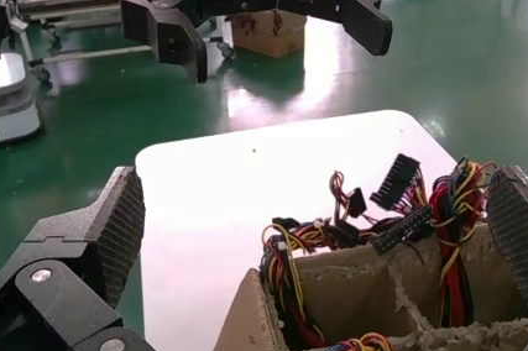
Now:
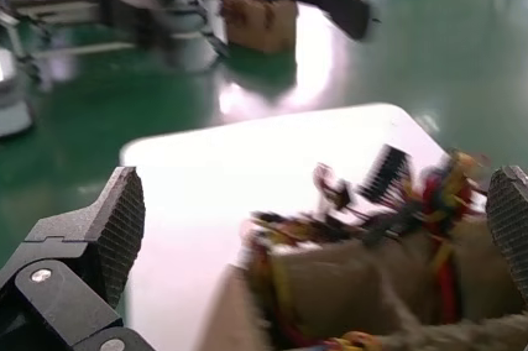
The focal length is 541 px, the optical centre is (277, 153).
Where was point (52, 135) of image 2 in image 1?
[61, 139]
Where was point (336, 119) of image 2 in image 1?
[346, 125]
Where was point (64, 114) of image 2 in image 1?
[74, 118]
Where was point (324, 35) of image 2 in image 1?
[331, 40]
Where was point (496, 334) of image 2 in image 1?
[505, 336]
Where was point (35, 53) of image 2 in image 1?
[45, 58]
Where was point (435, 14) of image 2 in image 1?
[442, 19]
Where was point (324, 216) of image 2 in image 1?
[340, 223]
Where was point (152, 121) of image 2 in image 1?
[161, 126]
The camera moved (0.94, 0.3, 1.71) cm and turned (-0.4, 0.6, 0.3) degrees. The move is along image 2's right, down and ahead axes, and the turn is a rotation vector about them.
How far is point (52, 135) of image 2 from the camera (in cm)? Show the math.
In image 1: (61, 139)
Lens distortion: small
With the camera's turn undone = (61, 139) rotated by (0.4, -0.6, -0.3) degrees = (54, 136)
Disparity in x = 54 - 52 = 2 px, too small to triangulate
Depth ~ 254.3 cm
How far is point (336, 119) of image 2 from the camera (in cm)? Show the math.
In image 1: (346, 125)
Lens distortion: small
With the camera's turn undone = (346, 125) rotated by (0.4, -0.6, -0.3) degrees = (340, 121)
Disparity in x = 340 - 336 = 4 px, too small to triangulate
Depth ~ 110.0 cm
